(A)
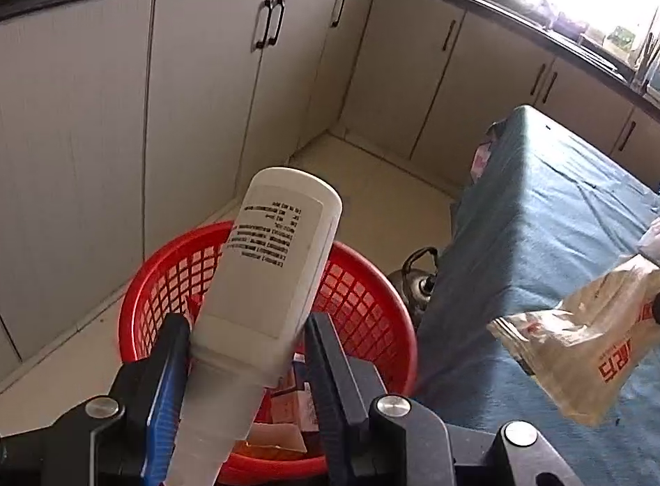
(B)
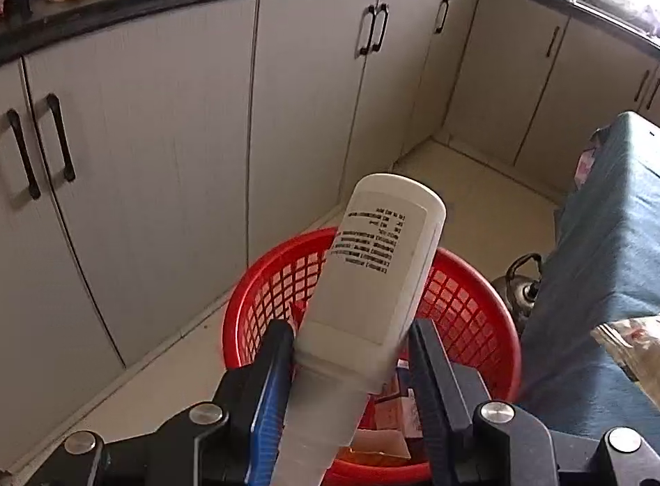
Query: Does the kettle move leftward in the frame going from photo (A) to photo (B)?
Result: no
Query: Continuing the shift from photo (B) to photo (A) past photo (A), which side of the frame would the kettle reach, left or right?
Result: left
